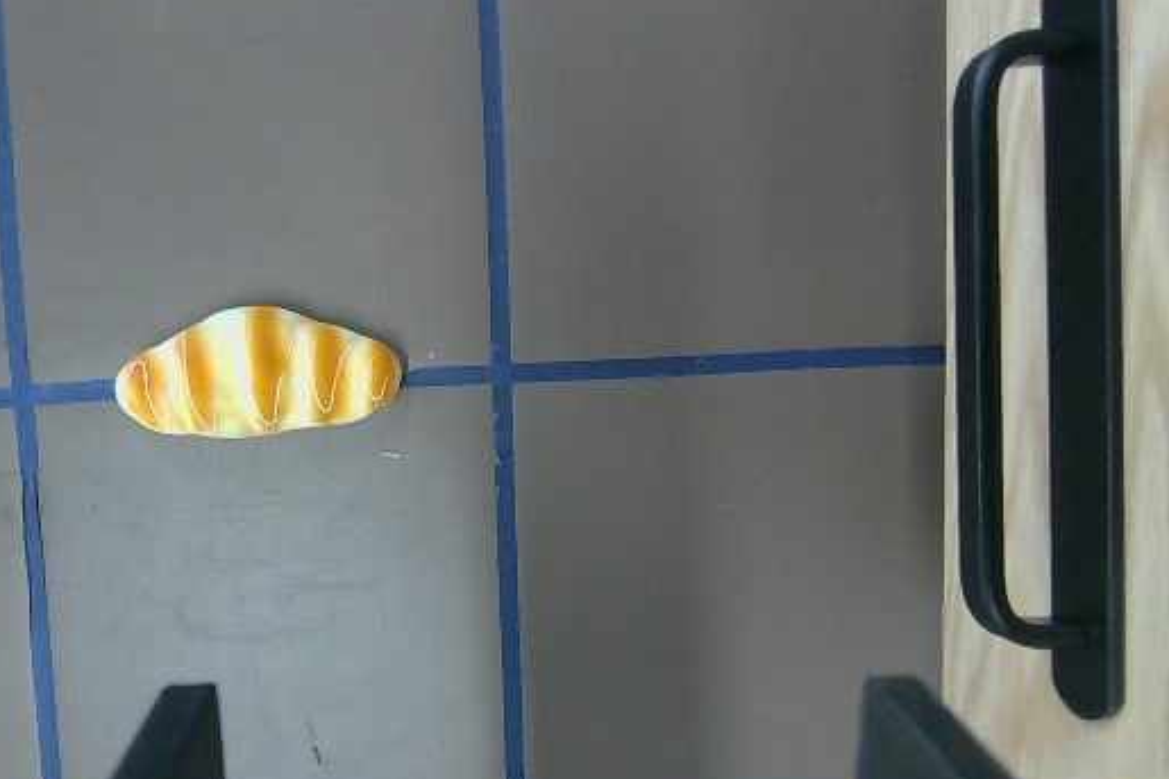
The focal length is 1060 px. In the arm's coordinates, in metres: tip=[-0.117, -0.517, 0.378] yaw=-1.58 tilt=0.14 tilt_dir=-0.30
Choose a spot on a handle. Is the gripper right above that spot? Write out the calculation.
Handle: pixel (1072, 42)
Where the gripper would land: (475, 466)
Error right in the image ~ 0.170 m
Error up in the image ~ 0.142 m
Image right, in the arm's axes = (cos(yaw), sin(yaw)) = (cos(-1.58), sin(-1.58)) = (-0.009, -1.000)
Image up, in the arm's axes = (-sin(yaw), cos(yaw)) = (1.000, -0.009)
Move = error right * image right + error up * image up = 0.170 * (-0.009, -1.000) + 0.142 * (1.000, -0.009) = (0.140, -0.171) m
Target = tip + move = (-0.117, -0.517) + (0.140, -0.171) = (0.023, -0.688) m
Distance to move = sqrt(0.140**2 + (-0.171)**2) = 0.221 m
Lined up (within 0.02 m)? 0.221 >= 0.02, so no
